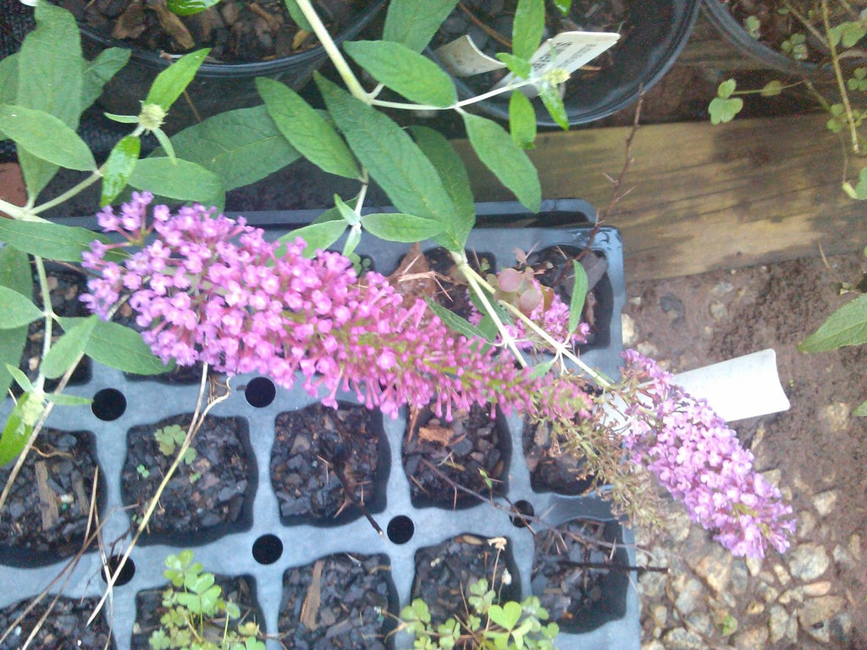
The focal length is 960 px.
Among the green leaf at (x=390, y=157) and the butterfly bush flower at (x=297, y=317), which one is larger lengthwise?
the butterfly bush flower

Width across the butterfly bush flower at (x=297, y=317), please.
0.046 meters

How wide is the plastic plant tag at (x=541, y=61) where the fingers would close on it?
0.018 meters

